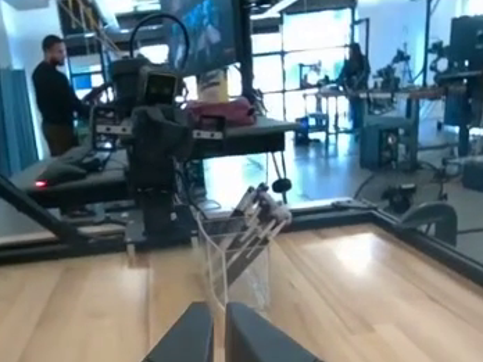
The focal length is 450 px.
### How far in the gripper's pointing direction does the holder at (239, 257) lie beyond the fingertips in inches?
Approximately 15.1 inches.

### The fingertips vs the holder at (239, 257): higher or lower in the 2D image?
The fingertips are lower in the 2D image.

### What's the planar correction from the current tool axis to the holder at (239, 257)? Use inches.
It's 2.4 inches right and 5.5 inches down in the gripper's frame.

